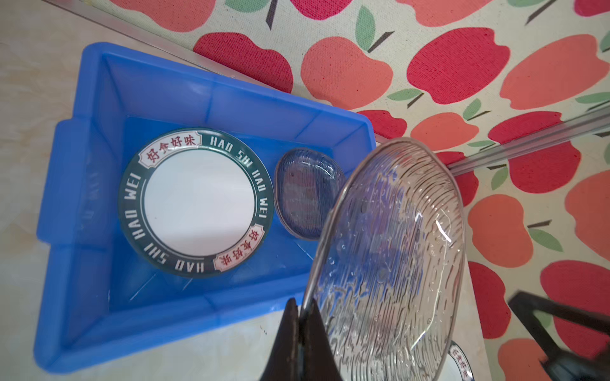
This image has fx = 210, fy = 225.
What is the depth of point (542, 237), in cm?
52.8
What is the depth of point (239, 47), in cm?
36.1
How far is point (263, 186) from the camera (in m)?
0.318
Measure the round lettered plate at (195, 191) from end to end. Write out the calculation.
Actual size ≈ 17.4 cm
Edge pixels: (192, 128), (199, 277)
Size in pixels = √((199 − 192)² + (277 − 128)²) = 149 px
